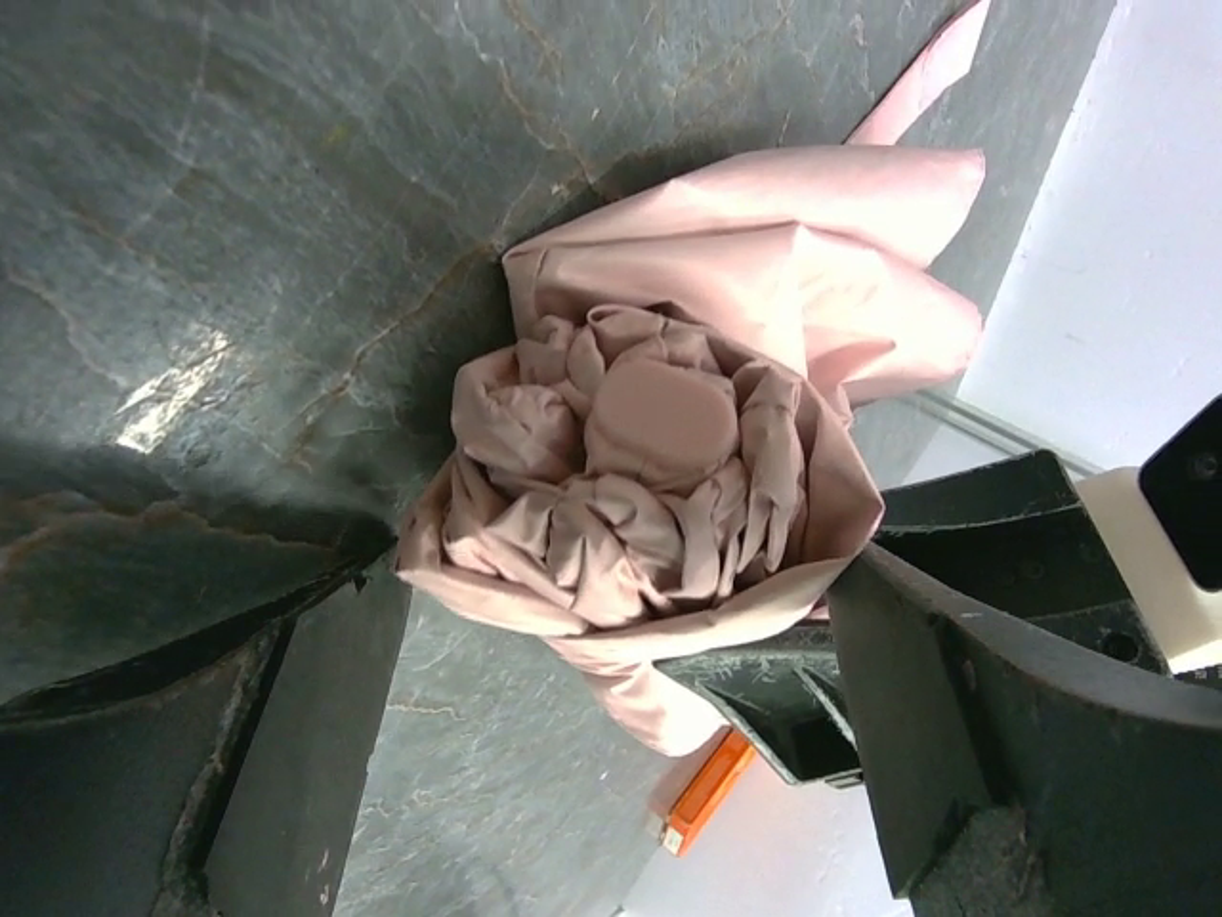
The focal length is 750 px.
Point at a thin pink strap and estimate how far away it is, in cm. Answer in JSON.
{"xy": [944, 62], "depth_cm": 25.6}
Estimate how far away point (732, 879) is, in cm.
82.0
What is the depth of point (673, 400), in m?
0.123
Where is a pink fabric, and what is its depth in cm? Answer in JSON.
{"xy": [655, 491], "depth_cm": 12.2}
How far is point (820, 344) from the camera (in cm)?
17.6
